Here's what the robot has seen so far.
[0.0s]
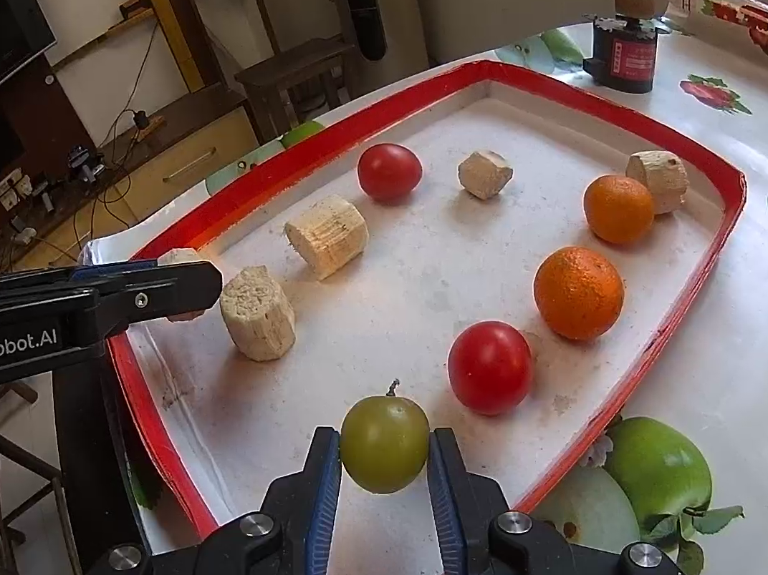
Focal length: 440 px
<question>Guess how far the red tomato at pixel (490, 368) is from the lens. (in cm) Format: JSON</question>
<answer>{"estimate_cm": 13.7}</answer>
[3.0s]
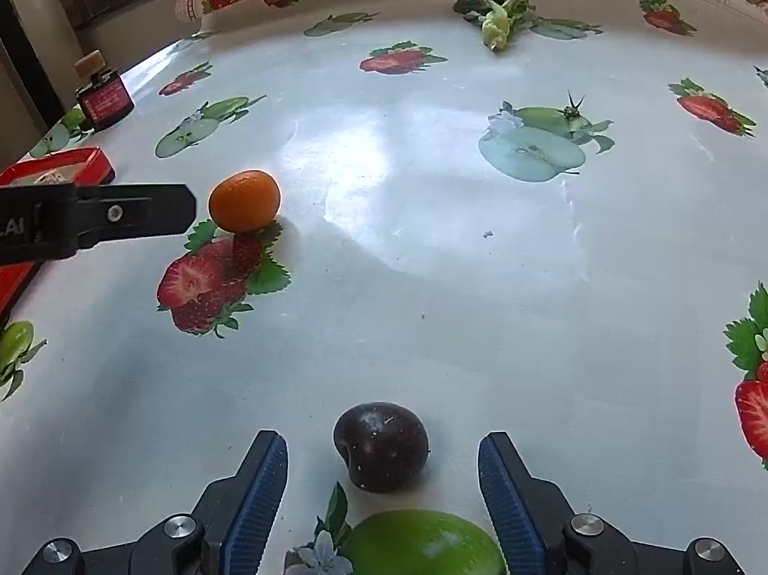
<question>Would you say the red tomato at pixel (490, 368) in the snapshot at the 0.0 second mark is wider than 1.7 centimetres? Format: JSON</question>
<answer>{"estimate": true}</answer>
